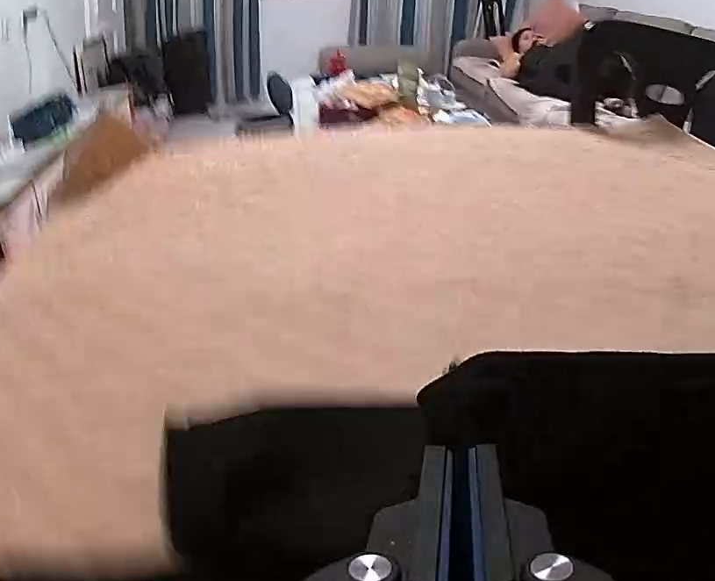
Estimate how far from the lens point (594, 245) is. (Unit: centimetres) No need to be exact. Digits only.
41

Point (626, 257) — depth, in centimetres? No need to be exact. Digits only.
39

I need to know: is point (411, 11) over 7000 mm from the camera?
No

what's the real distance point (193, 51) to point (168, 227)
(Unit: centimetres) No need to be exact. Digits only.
366

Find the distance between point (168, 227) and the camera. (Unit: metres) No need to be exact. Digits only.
0.45

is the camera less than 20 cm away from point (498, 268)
No

